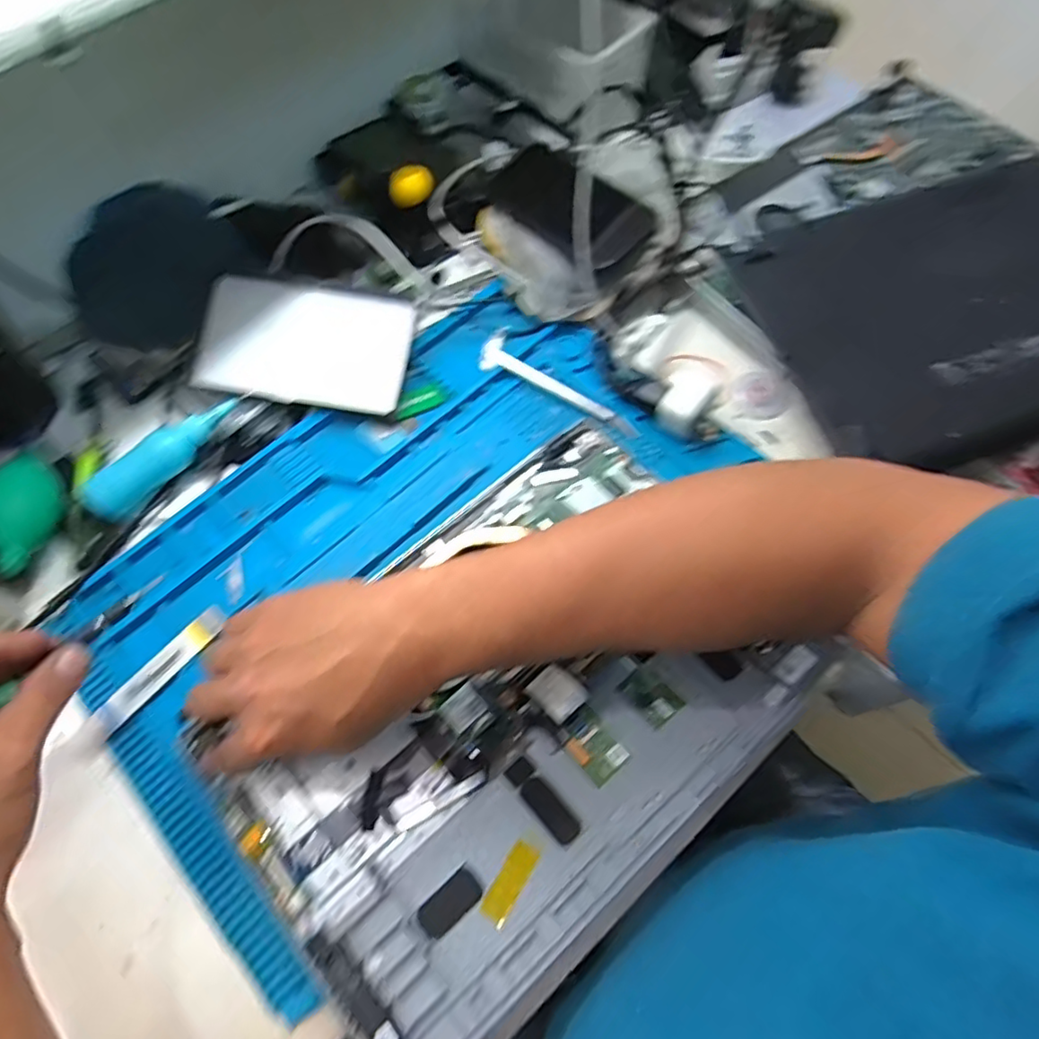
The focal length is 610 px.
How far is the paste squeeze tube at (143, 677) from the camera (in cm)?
41.1
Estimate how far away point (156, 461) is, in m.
0.45
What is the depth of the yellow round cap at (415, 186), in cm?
49.5
